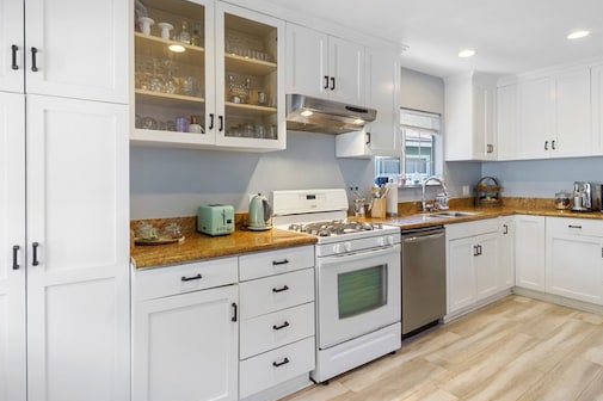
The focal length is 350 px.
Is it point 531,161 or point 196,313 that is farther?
point 531,161

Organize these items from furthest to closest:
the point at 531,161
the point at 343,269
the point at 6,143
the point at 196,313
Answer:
the point at 531,161 > the point at 343,269 > the point at 196,313 > the point at 6,143

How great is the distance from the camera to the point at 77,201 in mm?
1618

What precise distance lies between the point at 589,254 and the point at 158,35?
4033 mm

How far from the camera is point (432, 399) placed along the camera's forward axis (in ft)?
6.80

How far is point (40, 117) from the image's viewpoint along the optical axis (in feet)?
4.98

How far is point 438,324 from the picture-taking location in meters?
3.10

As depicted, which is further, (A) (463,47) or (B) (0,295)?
(A) (463,47)

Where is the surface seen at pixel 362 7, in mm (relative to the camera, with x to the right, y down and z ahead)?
(427, -1343, 2363)

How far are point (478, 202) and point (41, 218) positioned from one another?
14.6ft

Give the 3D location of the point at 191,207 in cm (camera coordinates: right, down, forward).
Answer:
(-75, 4, 245)

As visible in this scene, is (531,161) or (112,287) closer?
(112,287)

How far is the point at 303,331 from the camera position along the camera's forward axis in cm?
216

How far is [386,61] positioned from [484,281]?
2295 mm

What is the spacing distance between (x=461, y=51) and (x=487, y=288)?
2.30 meters

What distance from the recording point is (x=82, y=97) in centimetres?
161

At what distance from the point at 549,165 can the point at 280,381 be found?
3.84 metres

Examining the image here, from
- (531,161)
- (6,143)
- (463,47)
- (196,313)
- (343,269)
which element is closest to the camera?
(6,143)

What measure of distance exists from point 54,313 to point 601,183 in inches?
186

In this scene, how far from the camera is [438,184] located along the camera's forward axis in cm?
407

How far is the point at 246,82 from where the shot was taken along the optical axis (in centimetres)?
245

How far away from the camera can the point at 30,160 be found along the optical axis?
151 centimetres

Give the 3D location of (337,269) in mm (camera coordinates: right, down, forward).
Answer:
(235, 438, 2263)
